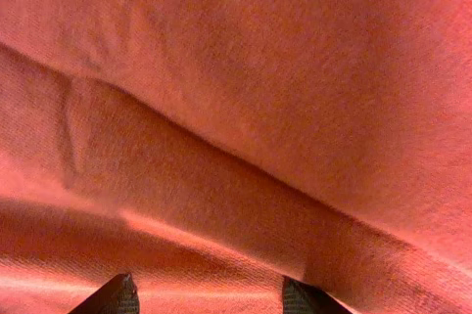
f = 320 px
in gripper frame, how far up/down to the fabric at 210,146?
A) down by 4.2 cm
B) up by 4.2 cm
B
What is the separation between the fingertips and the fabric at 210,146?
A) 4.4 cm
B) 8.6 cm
A
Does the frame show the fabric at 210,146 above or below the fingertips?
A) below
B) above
B
